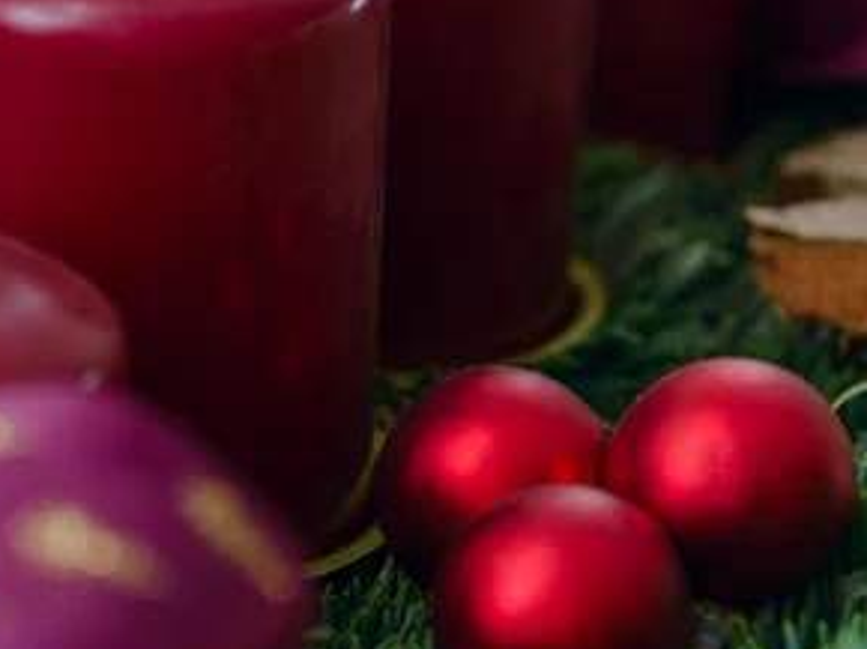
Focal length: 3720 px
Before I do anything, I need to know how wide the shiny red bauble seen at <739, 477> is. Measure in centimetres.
2.6
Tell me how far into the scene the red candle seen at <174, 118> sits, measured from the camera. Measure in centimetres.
37.0
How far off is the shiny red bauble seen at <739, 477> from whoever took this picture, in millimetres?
381
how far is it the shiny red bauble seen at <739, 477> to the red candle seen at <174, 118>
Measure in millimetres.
69
